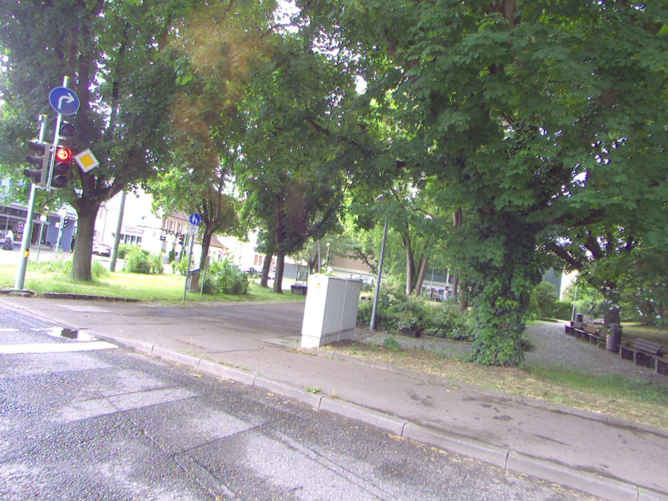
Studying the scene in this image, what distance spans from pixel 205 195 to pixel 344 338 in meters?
22.8

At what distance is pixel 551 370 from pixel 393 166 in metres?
5.52

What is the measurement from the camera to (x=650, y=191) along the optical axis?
580 cm

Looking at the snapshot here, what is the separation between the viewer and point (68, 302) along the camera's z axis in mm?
11172

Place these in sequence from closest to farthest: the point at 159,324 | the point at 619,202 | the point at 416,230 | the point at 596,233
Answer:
the point at 619,202 < the point at 416,230 < the point at 596,233 < the point at 159,324

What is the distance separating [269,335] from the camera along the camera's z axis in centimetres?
1013

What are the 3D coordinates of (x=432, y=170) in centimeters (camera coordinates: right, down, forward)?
(171, -132, 786)

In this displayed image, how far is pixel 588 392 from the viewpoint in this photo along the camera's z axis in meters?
7.45

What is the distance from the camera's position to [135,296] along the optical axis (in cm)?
1418

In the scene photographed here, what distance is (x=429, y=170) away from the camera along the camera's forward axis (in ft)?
25.5

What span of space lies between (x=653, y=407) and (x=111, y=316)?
10.2 m

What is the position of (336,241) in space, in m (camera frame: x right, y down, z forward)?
(0.35, -1.05, 56.23)

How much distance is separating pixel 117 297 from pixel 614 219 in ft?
40.4

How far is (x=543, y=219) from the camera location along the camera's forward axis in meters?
6.97

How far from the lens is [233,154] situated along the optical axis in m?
25.5

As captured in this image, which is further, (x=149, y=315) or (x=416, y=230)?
(x=149, y=315)

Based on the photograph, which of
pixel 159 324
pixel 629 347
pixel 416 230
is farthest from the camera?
pixel 629 347

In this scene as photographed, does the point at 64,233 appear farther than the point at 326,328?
Yes

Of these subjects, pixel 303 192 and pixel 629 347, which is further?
pixel 303 192

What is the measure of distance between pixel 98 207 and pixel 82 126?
101 inches

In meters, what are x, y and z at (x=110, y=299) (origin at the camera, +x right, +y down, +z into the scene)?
(-6.13, 1.31, 12.68)

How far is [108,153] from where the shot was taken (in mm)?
14634

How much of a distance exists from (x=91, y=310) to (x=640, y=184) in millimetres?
10603
